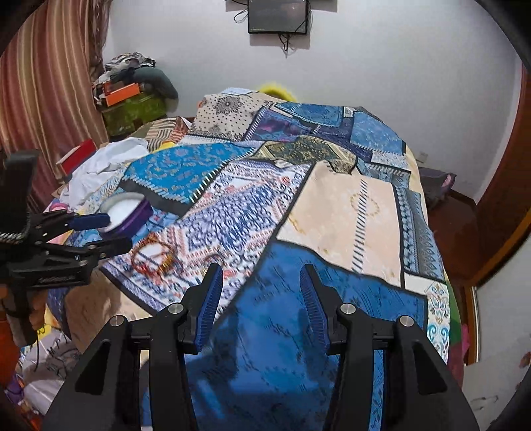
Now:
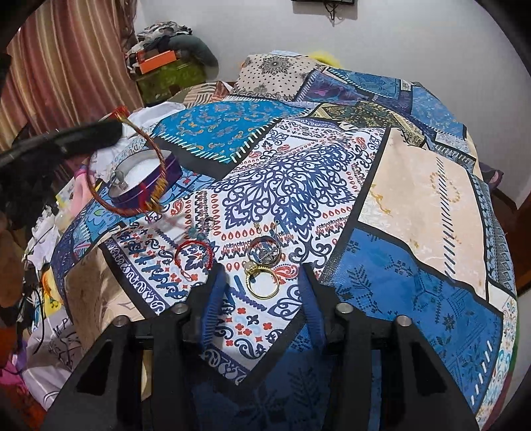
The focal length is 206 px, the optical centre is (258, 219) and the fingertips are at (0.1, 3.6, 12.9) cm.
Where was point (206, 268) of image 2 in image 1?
[179, 276]
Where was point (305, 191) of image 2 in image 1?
[239, 223]
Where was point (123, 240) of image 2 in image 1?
[118, 263]
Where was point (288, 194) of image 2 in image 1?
[228, 226]
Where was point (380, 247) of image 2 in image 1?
[293, 254]
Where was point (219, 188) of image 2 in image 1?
[182, 224]
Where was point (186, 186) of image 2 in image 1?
[157, 222]
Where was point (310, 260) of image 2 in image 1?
[243, 264]
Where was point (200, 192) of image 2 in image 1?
[169, 227]
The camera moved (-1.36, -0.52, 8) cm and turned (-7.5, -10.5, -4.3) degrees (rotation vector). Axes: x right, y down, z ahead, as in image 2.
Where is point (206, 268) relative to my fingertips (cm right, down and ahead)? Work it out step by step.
Match in image 1: (179, 276)
Lens distortion: too large to triangulate
Depth ≈ 12.5 cm
Right of the camera ≈ -3.3 cm
Down from the camera ≈ 3.1 cm
From the fingertips = (right, down, depth) − fingertips = (-3.3, 3.1, 12.5) − (0.1, 3.6, 12.9) = (-3.4, -0.5, -0.4) cm
Would the fingertips close on that exact spot? maybe
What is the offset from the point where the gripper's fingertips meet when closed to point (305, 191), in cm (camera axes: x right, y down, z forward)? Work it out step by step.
Match in image 1: (239, 223)
Lens distortion: small
Without the rotation = (239, 223) rotated by (7.5, 10.5, 4.3) degrees = (278, 196)
Shift in x = 278 − 305 = -27 px
Pixels from centre = 278 − 258 = 20 px
Depth = (focal length × move right − pixels from centre × move ahead) ÷ shift = (206 × (-1.36) − 20 × 8) ÷ (-27) = (-280.16 − 160) ÷ (-27) = -440.16 ÷ (-27) = 16.3 cm
Right of the camera = (x − centre x) × depth ÷ focal length = (305 − 258) × 16.3 ÷ 206 = 3.7 cm
Down from the camera = (y − centre y) × depth ÷ focal length = (191 − 219) × 16.3 ÷ 206 = -2.2 cm
From the fingertips = (right, down, depth) − fingertips = (3.7, -2.2, 16.3) − (0.1, 3.6, 12.9) = (3.6, -5.8, 3.4) cm
Would the fingertips close on that exact spot? no
